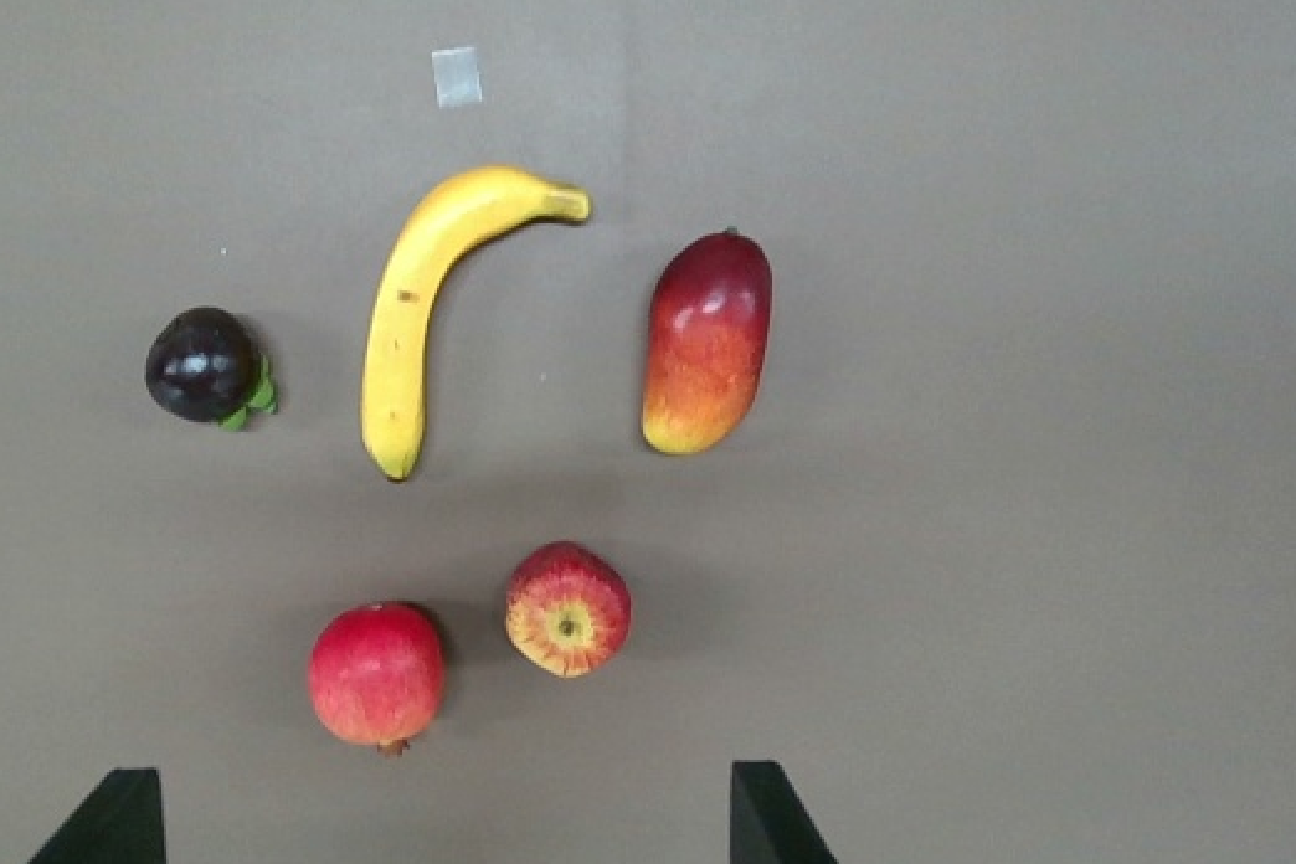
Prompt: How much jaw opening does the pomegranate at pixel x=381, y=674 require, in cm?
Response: approximately 7.6 centimetres

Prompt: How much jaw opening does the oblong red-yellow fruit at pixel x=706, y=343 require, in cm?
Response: approximately 6.0 centimetres

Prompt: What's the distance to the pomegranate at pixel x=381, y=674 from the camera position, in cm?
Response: approximately 52.1 centimetres

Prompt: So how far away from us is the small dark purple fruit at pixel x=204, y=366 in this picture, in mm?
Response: approximately 505 millimetres

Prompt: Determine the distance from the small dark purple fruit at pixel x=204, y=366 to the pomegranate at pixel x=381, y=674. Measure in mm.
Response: approximately 190 millimetres

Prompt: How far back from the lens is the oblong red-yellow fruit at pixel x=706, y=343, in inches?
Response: approximately 19.4 inches

